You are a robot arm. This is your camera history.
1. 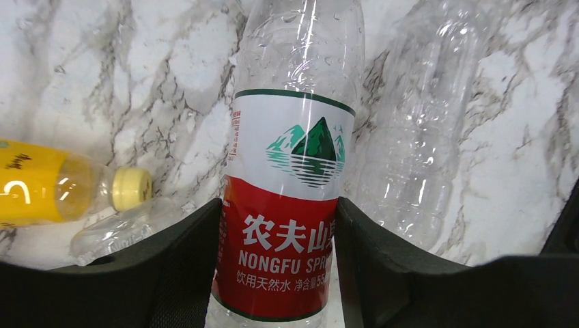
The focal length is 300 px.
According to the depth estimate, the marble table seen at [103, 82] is 23.0 cm from the camera.
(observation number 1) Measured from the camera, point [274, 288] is 11.6 cm away.
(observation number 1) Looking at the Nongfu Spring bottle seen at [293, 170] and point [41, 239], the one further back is point [41, 239].
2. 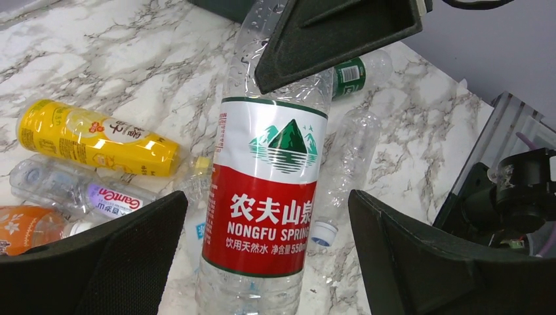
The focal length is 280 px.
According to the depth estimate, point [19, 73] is 41.7 cm from the camera.
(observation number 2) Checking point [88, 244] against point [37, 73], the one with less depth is point [88, 244].
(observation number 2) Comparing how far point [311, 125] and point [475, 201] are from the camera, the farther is point [475, 201].
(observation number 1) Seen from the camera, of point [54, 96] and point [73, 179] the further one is point [54, 96].
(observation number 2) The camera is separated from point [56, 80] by 42.3 cm.
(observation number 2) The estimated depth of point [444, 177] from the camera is 48.3 cm.
